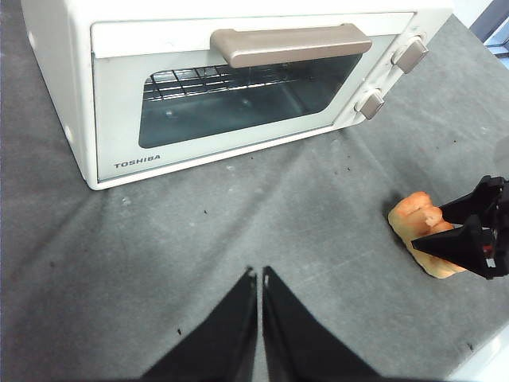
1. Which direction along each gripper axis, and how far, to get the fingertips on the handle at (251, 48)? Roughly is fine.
left by 1cm; up by 8cm; forward by 14cm
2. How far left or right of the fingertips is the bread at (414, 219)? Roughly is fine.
right by 18cm
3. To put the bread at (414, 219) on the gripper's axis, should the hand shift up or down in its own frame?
down
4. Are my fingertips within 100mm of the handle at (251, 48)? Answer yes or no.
no
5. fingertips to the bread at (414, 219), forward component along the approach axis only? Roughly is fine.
27cm
